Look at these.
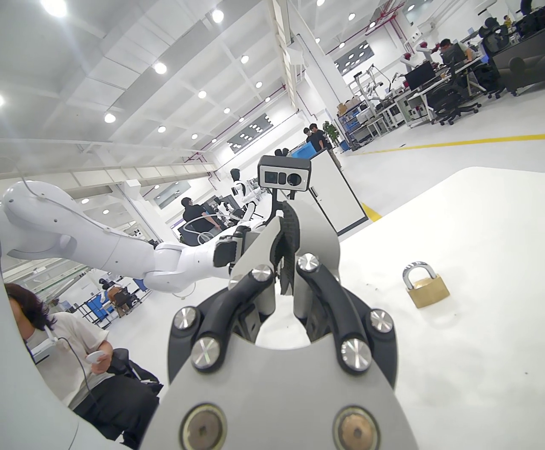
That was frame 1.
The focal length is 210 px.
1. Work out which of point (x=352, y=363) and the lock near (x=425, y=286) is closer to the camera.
point (x=352, y=363)
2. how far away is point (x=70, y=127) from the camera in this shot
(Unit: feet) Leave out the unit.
12.0
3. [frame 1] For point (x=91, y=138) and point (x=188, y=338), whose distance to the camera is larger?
point (x=91, y=138)
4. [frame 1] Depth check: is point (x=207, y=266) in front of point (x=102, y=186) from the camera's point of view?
yes
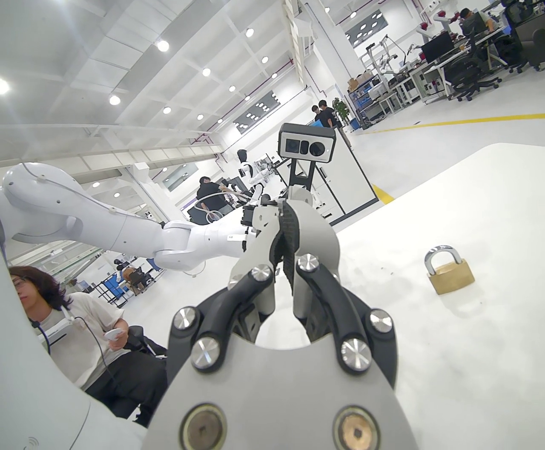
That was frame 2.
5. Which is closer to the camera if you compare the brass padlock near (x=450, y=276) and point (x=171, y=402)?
point (x=171, y=402)
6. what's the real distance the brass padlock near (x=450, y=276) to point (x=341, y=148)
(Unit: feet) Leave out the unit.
6.7
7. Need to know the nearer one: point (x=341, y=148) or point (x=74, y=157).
point (x=341, y=148)
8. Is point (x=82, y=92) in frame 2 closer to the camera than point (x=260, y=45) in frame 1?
yes
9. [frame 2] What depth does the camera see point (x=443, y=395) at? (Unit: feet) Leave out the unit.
0.5
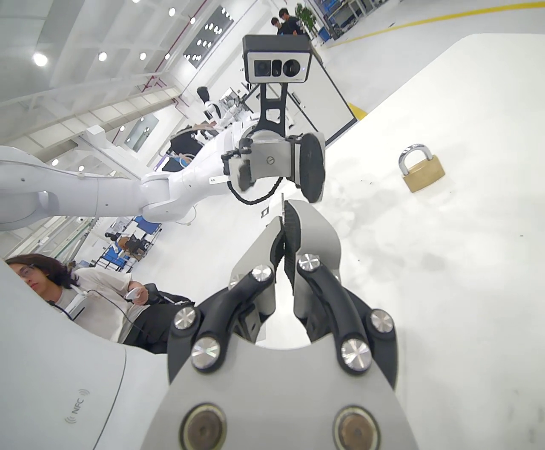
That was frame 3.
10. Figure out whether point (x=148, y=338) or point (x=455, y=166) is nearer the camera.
point (x=455, y=166)
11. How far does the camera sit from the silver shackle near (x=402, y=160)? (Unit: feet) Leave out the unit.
0.8
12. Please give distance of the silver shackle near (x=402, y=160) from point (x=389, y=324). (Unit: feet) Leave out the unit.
0.8
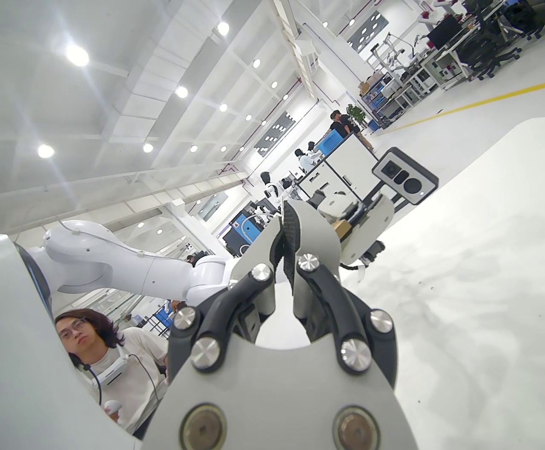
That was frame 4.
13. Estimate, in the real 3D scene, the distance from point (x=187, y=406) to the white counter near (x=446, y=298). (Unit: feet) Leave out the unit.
1.0
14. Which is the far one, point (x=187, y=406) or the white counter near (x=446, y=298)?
white counter near (x=446, y=298)
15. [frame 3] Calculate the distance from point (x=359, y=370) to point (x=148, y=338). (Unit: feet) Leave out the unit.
4.3
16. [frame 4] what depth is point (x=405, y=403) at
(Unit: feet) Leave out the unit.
0.6
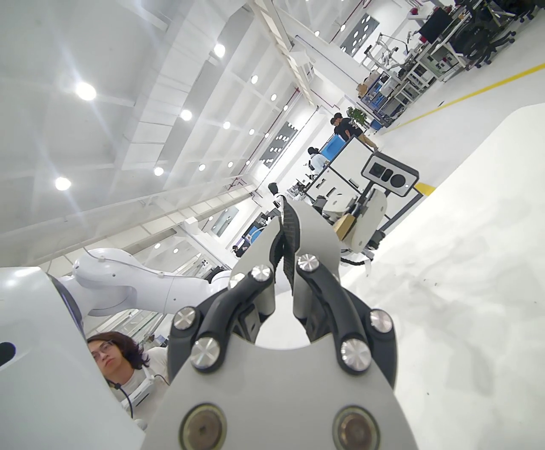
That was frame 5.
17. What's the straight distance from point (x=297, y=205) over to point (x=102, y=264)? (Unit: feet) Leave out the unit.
1.7
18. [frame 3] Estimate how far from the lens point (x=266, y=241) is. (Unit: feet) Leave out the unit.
0.4
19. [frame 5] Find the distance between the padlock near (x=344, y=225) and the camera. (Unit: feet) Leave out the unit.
0.6
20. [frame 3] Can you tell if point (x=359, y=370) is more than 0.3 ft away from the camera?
no
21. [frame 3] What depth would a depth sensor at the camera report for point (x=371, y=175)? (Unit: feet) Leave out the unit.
1.2
